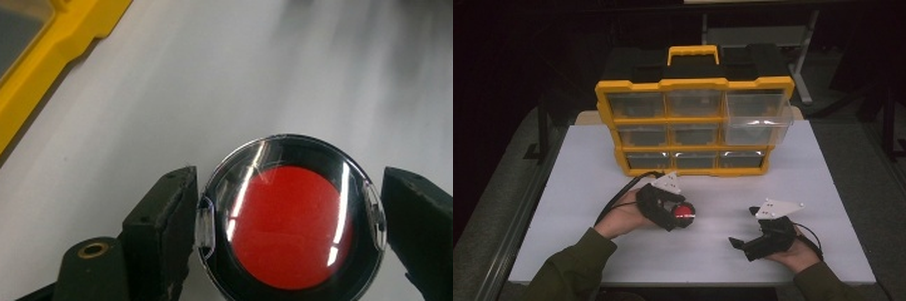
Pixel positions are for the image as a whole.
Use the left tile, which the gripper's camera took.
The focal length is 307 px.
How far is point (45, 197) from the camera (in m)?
0.157
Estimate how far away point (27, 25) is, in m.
0.157
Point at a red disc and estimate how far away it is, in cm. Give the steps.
Position in the image: (290, 228)
Endpoints: (227, 228), (351, 228)
Size in pixels = 351 - 227 = 124 px
Physical size: about 3.4 cm
Depth = focal length * physical size / size in pixels = 307 * 3.4 / 124 = 8.4 cm
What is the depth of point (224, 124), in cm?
18.1
